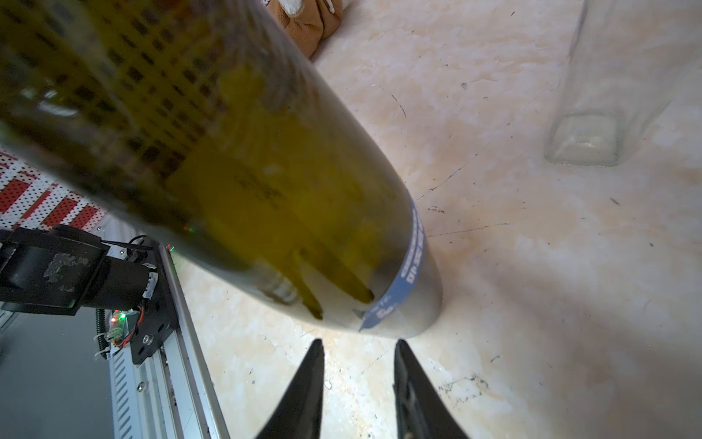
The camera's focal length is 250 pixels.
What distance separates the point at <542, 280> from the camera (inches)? 7.4 inches
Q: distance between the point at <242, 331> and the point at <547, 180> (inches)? 13.4 inches
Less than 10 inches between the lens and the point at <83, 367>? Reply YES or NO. NO
